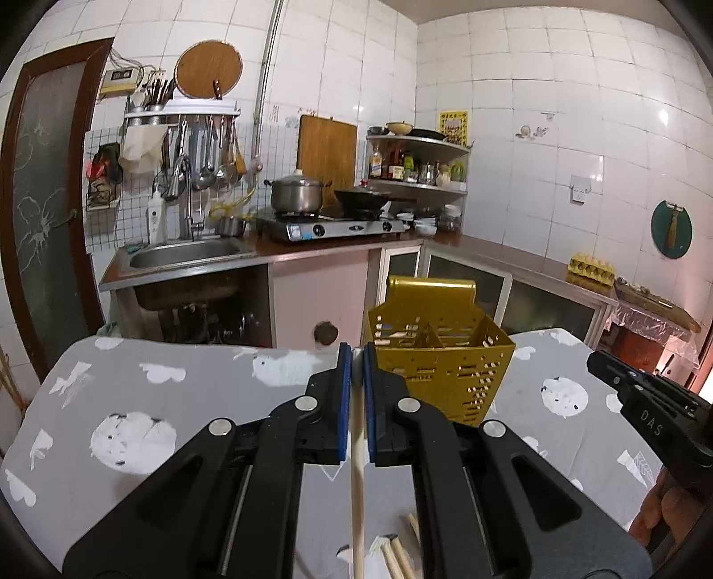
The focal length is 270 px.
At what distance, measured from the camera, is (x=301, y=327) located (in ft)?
3.922

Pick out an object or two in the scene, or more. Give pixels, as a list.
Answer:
- tabletop (327, 519)

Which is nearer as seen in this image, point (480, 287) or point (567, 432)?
point (567, 432)

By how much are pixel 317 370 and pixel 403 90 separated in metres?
2.275

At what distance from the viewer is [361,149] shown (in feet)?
5.742

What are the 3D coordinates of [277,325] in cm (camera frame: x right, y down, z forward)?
(-32.4, 17.3, 109.2)

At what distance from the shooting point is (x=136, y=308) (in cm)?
82.3

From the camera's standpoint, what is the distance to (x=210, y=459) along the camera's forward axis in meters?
0.048

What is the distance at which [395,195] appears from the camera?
2019 millimetres

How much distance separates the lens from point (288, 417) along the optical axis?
0.069 m

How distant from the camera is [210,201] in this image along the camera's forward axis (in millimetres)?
1192

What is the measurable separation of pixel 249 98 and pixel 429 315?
1484 mm

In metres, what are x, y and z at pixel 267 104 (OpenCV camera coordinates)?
(-0.491, -0.989, 1.228)

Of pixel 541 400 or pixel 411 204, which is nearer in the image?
pixel 541 400

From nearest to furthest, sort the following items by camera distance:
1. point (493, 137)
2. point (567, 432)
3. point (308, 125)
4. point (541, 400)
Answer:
point (567, 432) → point (541, 400) → point (308, 125) → point (493, 137)

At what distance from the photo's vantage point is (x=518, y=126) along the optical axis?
54.73 inches

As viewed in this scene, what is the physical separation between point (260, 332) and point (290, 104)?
1262 millimetres

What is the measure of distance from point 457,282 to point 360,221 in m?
1.036
